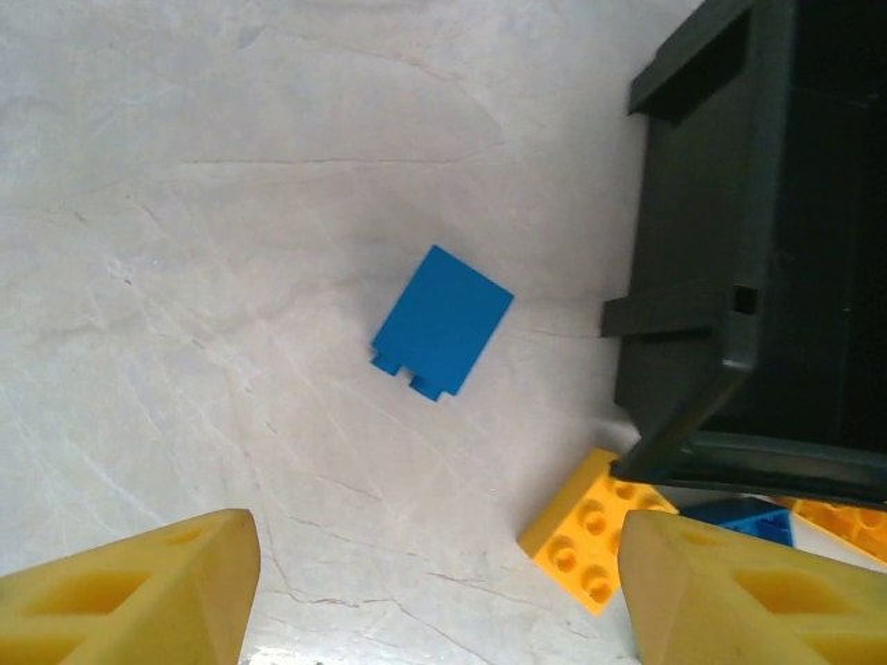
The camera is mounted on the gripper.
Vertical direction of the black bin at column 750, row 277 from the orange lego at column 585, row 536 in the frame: up
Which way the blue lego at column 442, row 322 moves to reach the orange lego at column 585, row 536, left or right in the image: right.
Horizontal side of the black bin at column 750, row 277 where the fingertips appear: left
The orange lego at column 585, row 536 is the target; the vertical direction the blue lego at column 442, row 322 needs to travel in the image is down.
